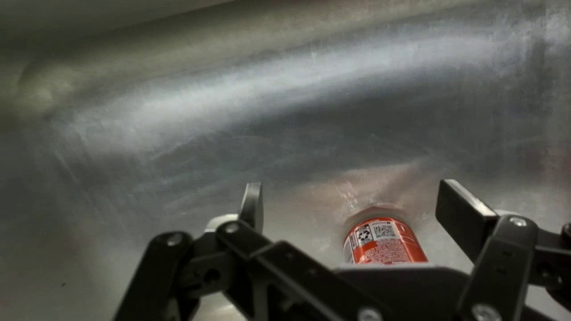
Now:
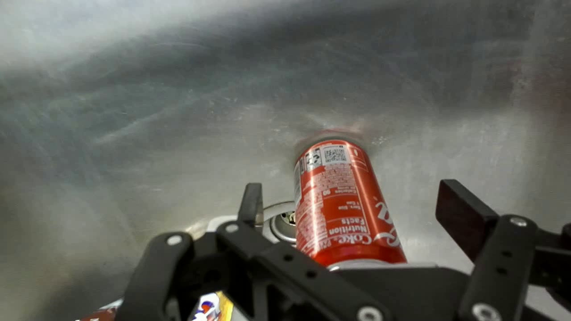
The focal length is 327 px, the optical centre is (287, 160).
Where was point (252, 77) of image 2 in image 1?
[307, 162]
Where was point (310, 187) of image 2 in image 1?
[364, 261]
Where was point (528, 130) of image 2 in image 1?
[565, 207]
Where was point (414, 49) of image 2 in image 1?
[449, 137]
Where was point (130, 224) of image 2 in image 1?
hidden
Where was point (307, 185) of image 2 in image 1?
[361, 260]
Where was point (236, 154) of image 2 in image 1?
[289, 230]
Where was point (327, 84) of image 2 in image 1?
[372, 167]
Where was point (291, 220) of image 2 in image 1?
hidden
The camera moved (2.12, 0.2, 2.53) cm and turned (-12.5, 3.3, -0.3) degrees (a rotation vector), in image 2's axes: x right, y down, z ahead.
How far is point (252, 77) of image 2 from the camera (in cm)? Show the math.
Match in image 1: (307, 162)
Lens distortion: small
Corrected for the turn = (307, 162) rotated by (12.5, -3.3, 0.3) degrees = (288, 90)
Disparity in x = 288 − 252 = 36 px
Pixels from centre = 288 − 287 = 1 px
Depth = (focal length × move right − pixels from centre × move ahead) ÷ disparity = (327 × 2.12 − 1 × 2.53) ÷ 36 = (693.24 − 2.53) ÷ 36 = 690.71 ÷ 36 = 19.2 cm
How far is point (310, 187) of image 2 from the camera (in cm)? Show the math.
Match in image 1: (364, 261)
Lens distortion: small
Corrected for the turn = (364, 261) rotated by (12.5, -3.3, 0.3) degrees = (341, 186)
Disparity in x = 341 − 310 = 31 px
Pixels from centre = 341 − 287 = 54 px
Depth = (focal length × move right − pixels from centre × move ahead) ÷ disparity = (327 × 2.12 − 54 × 2.53) ÷ 31 = (693.24 − 136.62) ÷ 31 = 556.62 ÷ 31 = 18.0 cm
